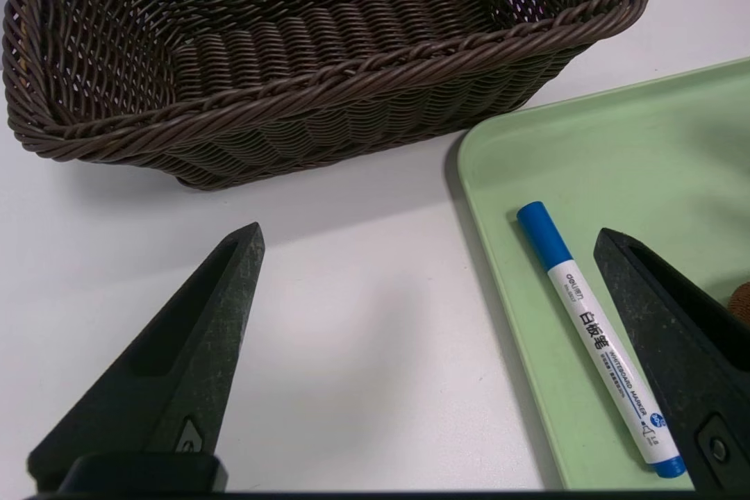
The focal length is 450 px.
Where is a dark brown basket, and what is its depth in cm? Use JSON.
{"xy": [296, 84], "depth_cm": 19.1}
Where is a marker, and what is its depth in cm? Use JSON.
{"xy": [595, 334], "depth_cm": 21.8}
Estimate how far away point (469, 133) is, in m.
0.27
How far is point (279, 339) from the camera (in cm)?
24.8
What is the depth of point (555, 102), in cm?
28.4
